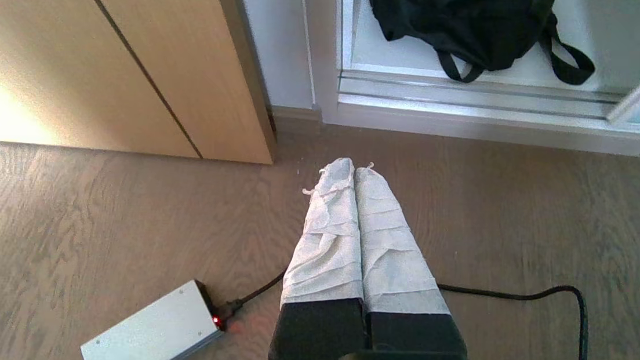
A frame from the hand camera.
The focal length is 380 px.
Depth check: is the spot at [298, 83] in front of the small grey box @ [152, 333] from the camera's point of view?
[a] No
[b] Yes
a

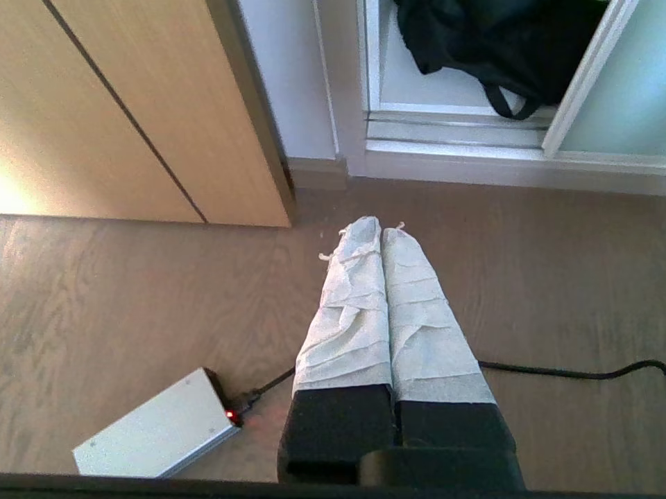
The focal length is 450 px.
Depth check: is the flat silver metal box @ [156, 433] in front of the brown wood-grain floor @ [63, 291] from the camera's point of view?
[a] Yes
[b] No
a

